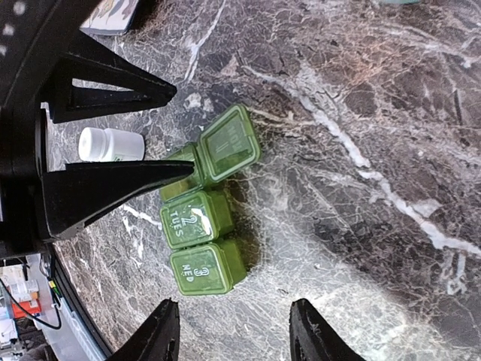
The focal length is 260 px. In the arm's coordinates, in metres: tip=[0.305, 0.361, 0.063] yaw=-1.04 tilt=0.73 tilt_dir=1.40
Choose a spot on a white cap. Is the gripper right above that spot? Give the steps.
White cap: pixel (92, 142)
Spot straight below the gripper: (286, 274)
Offset right in the picture ≈ -0.125 m
Offset up in the picture ≈ 0.080 m
Picture right, in the arm's axes = (cos(yaw), sin(yaw)) = (cos(-1.04), sin(-1.04)) = (0.506, -0.862)
Picture up, in the arm's axes = (-sin(yaw), cos(yaw)) = (0.862, 0.506)
Move = offset right · picture right + offset up · picture up = -0.125 · (0.506, -0.862) + 0.080 · (0.862, 0.506) = (0.006, 0.148) m
Goal = tip + move = (0.305, 0.361) + (0.006, 0.148) = (0.311, 0.509) m
Distance to move = √(0.006² + 0.148²) = 0.148 m
Lined up (within 0.02 m)? 0.148 ≥ 0.02, so no
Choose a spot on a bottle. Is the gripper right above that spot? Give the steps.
Bottle: pixel (109, 144)
Spot straight below the gripper: (286, 274)
Offset right in the picture ≈ -0.124 m
Offset up in the picture ≈ 0.080 m
Picture right, in the arm's axes = (cos(yaw), sin(yaw)) = (cos(-1.04), sin(-1.04)) = (0.506, -0.862)
Picture up, in the arm's axes = (-sin(yaw), cos(yaw)) = (0.862, 0.506)
Move = offset right · picture right + offset up · picture up = -0.124 · (0.506, -0.862) + 0.080 · (0.862, 0.506) = (0.006, 0.147) m
Goal = tip + move = (0.305, 0.361) + (0.006, 0.147) = (0.311, 0.508) m
Distance to move = √(0.006² + 0.147²) = 0.147 m
Lined up (within 0.02 m)? 0.147 ≥ 0.02, so no
